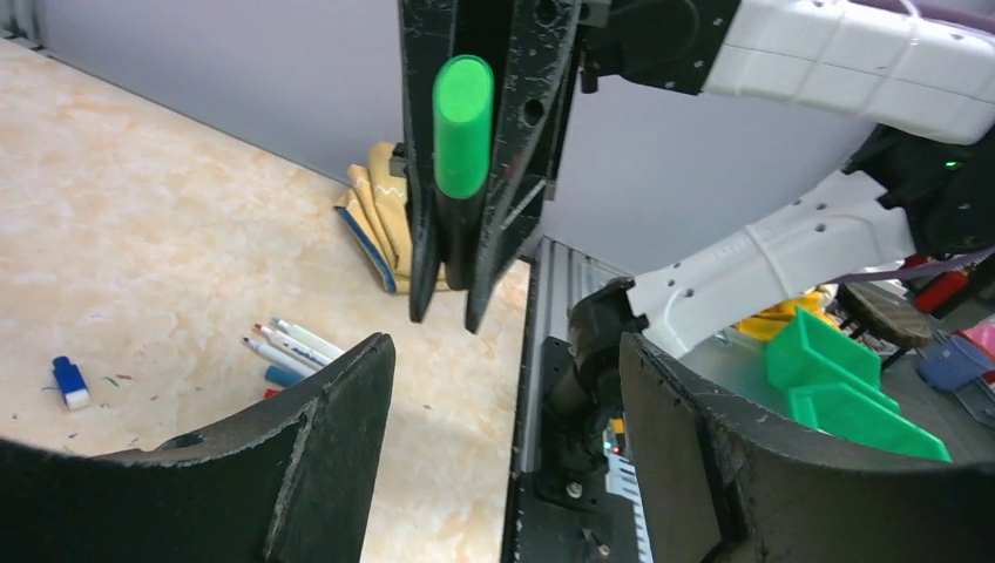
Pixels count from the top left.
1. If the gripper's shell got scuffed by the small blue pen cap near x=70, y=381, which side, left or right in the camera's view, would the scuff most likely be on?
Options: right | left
left
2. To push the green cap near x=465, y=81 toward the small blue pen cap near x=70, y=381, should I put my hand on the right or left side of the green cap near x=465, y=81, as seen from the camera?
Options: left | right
right
